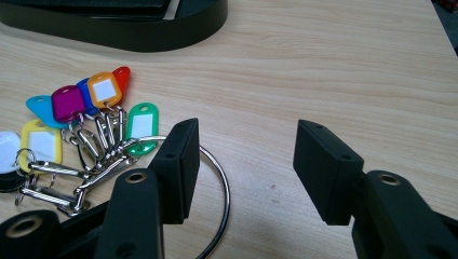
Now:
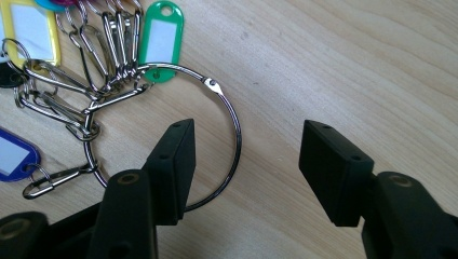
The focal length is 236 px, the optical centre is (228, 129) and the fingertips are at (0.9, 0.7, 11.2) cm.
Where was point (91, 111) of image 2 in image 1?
[83, 189]
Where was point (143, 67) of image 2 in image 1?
[128, 143]
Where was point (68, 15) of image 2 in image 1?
[71, 128]
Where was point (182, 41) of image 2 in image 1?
[158, 123]
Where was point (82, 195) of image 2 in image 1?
out of view
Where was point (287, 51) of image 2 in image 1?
[243, 106]
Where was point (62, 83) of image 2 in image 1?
[60, 171]
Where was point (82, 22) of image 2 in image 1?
[80, 127]
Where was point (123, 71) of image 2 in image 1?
[112, 151]
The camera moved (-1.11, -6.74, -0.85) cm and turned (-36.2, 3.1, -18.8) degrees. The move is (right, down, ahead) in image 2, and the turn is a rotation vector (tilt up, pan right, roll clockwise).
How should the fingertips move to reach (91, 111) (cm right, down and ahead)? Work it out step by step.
Match in image 1: (83, 189)
Lens distortion: small
With the camera's turn undone = (83, 189) rotated by (36.2, -3.1, 18.8) degrees = (60, -27)
Parallax in y = -27 - 111 = -138 px
Pixels from centre = -27 - 129 = -156 px
Depth = (focal length * move down - pixels from centre * move ahead) / parallax = (236 * (-6.74) - (-156) * (-0.85)) / (-138) = (-1590.64 - 132.6) / (-138) = -1723.24 / (-138) = 12.5 cm
Right of the camera = (x - centre x) * depth / focal length = (91 - 228) * 12.5 / 236 = -7.3 cm
Down from the camera = (y - centre y) * depth / focal length = (111 - 129) * 12.5 / 236 = -1.0 cm
From the fingertips = (right, down, depth) - fingertips = (-7.3, -1.0, 12.5) - (0.9, 0.7, 11.2) = (-8.2, -1.7, 1.3) cm
Between the fingers? no
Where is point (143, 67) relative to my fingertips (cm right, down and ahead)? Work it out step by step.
Match in image 1: (128, 143)
Lens distortion: small
With the camera's turn undone = (128, 143) rotated by (36.2, -3.1, 18.8) degrees = (116, -72)
Parallax in y = -72 - 67 = -139 px
Pixels from centre = -72 - 129 = -201 px
Depth = (focal length * move down - pixels from centre * move ahead) / parallax = (236 * (-6.74) - (-201) * (-0.85)) / (-139) = (-1590.64 - 170.85) / (-139) = -1761.49 / (-139) = 12.7 cm
Right of the camera = (x - centre x) * depth / focal length = (143 - 228) * 12.7 / 236 = -4.6 cm
Down from the camera = (y - centre y) * depth / focal length = (67 - 129) * 12.7 / 236 = -3.3 cm
From the fingertips = (right, down, depth) - fingertips = (-4.6, -3.3, 12.7) - (0.9, 0.7, 11.2) = (-5.5, -4.0, 1.5) cm
Between the fingers? no
